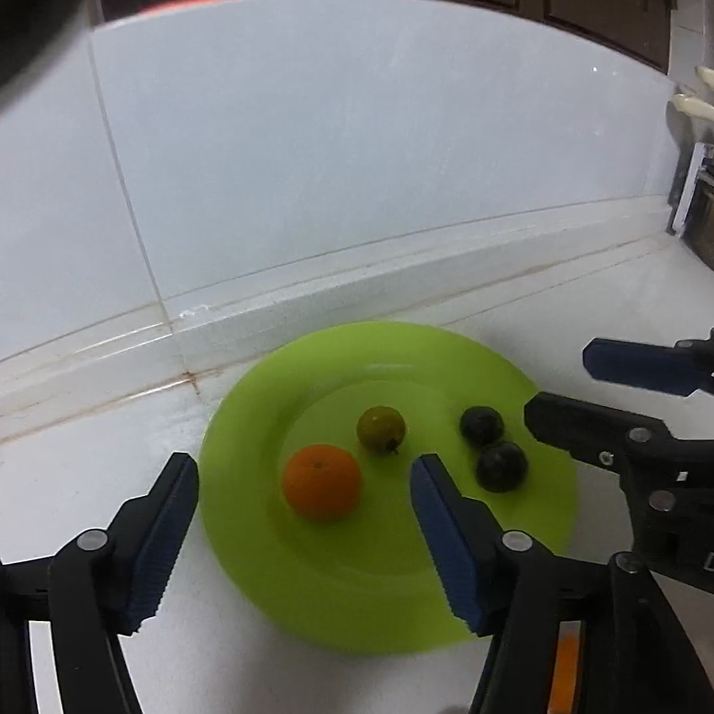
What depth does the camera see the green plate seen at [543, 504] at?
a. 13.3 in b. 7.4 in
b. 7.4 in

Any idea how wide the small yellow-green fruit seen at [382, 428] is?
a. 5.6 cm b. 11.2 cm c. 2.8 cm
c. 2.8 cm

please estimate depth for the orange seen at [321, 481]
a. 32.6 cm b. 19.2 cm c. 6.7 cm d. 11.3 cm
b. 19.2 cm

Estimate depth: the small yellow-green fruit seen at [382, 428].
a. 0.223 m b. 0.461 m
a. 0.223 m

